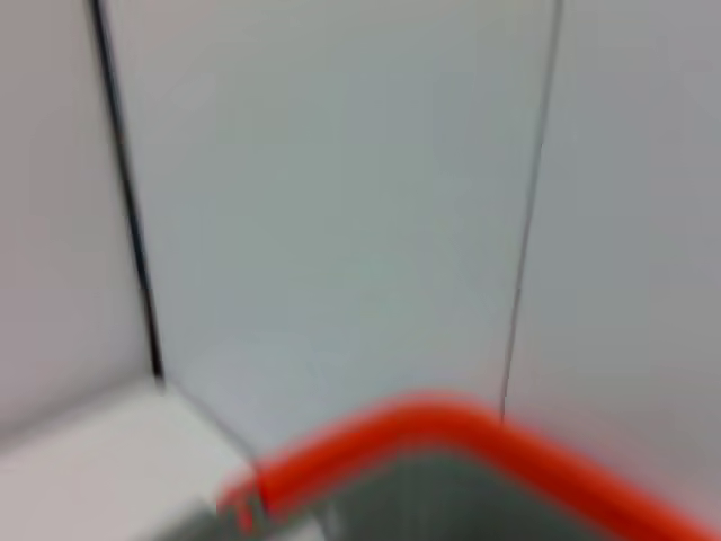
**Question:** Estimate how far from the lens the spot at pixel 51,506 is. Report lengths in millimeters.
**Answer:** 576 millimeters

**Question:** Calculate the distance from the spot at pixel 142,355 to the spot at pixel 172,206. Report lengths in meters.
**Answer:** 0.181 meters

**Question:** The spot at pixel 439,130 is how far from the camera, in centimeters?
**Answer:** 35.9 centimeters

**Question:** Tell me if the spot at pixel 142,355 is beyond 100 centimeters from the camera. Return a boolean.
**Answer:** false

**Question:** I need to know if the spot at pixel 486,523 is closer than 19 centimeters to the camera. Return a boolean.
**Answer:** false

